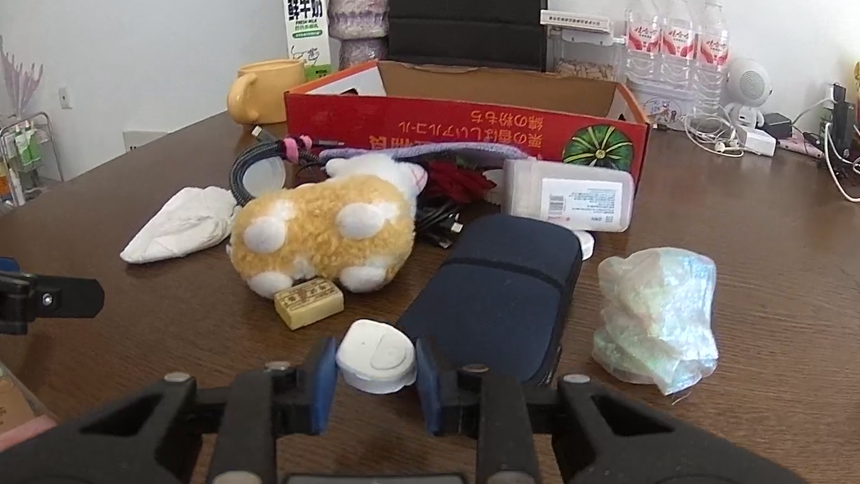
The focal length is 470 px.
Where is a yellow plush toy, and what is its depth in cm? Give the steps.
Position in the image: (323, 227)
Edges: (232, 231), (414, 220)
Span in pixels = √((414 - 232)² + (231 - 220)²) = 182 px
Physical span ≈ 9.9 cm
Depth = focal length × physical span / span in pixels = 470 × 9.9 / 182 = 25.6 cm
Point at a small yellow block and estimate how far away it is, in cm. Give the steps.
Position in the image: (308, 300)
Edges: (278, 314), (340, 290)
Span in pixels = √((340 - 278)² + (314 - 290)²) = 66 px
Physical span ≈ 3.5 cm
Depth = focal length × physical span / span in pixels = 470 × 3.5 / 66 = 24.9 cm
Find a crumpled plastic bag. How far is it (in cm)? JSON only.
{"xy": [658, 315], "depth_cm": 16.0}
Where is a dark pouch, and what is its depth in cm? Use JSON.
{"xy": [501, 293], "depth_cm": 21.1}
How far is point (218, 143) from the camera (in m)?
0.549
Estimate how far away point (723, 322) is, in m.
0.215
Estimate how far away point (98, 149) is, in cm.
143.8
